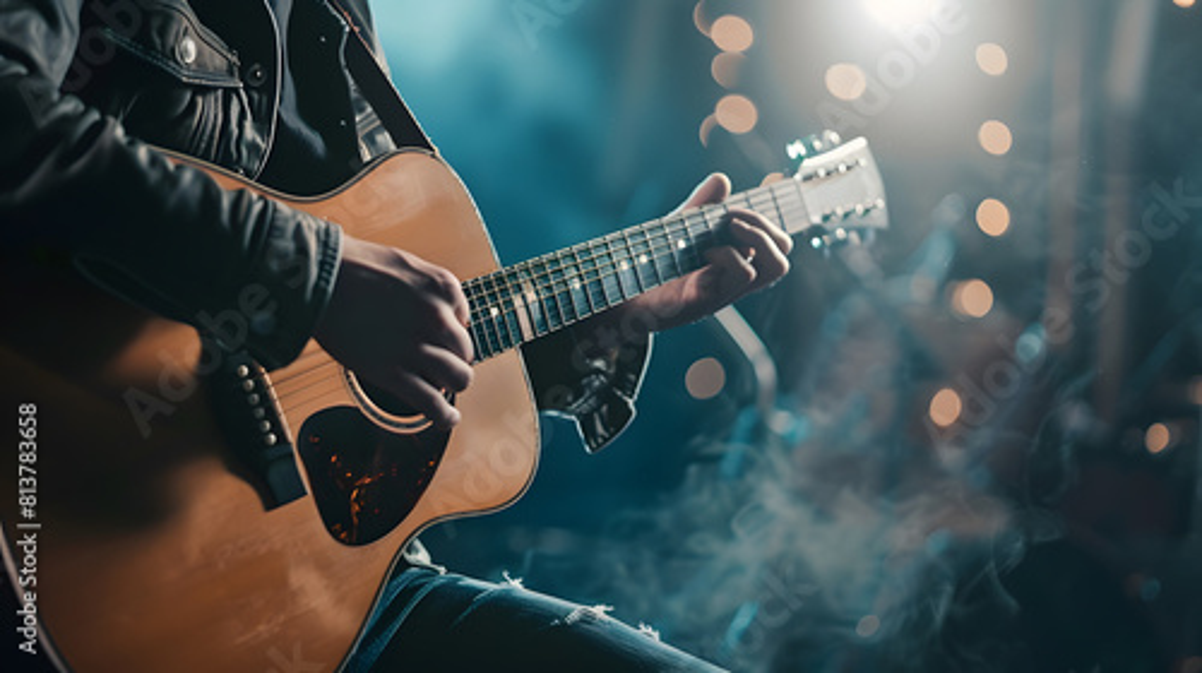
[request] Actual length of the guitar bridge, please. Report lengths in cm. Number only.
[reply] 13.9
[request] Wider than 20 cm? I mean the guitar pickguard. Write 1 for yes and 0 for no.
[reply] 0
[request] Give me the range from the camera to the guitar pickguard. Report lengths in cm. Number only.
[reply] 88.0
